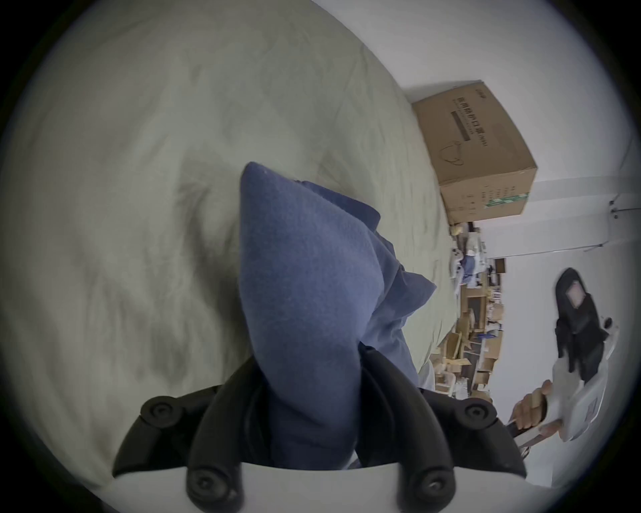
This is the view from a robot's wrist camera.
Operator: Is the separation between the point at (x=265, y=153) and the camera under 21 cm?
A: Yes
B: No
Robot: A
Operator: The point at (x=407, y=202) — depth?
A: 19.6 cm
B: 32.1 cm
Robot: B
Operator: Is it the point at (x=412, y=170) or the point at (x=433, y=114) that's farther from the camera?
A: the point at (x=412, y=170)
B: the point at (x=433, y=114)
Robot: B
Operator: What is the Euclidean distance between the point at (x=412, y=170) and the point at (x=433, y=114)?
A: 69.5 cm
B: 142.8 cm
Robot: A
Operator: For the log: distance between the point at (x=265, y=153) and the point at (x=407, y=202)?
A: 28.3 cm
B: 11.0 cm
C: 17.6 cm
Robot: A
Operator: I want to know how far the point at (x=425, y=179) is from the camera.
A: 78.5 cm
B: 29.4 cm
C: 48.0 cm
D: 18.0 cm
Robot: C
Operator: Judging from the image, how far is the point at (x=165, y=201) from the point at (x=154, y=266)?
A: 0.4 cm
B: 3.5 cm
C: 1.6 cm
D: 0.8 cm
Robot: B
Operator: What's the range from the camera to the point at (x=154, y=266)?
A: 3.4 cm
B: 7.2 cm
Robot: B
